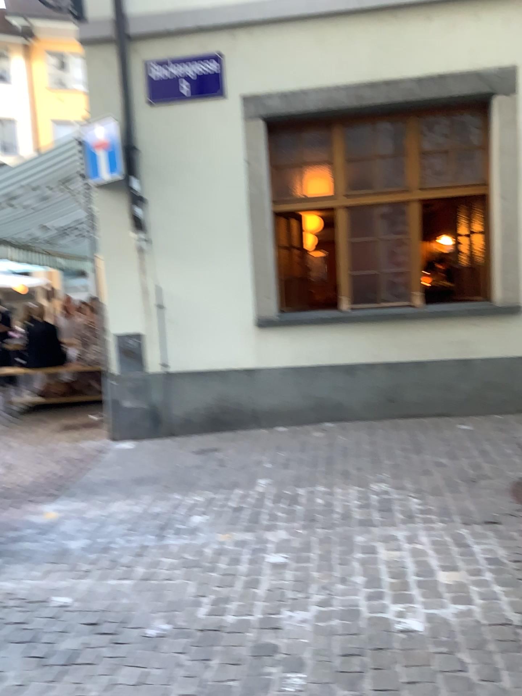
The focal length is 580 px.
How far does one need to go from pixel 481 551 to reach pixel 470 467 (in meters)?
1.26

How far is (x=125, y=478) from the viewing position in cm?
459

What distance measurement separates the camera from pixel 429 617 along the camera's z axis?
231 centimetres

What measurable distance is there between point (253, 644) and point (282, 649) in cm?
13

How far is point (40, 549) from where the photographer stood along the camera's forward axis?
3.42m

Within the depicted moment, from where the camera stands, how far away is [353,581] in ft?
8.67

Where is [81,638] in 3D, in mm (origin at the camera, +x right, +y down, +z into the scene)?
(-734, 1230, 2383)

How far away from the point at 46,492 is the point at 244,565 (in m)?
2.20

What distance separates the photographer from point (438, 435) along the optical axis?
487 cm

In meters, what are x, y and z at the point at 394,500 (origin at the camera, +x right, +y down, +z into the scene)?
(0.84, 0.99, 3.59)

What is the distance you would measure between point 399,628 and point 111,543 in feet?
5.91

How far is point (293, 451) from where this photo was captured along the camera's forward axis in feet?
15.9

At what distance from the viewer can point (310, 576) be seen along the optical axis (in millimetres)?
2738

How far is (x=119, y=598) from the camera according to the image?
2709 mm

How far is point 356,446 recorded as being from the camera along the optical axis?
4809 mm

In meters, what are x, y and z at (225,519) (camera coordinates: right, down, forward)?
(-0.21, 1.10, 3.57)
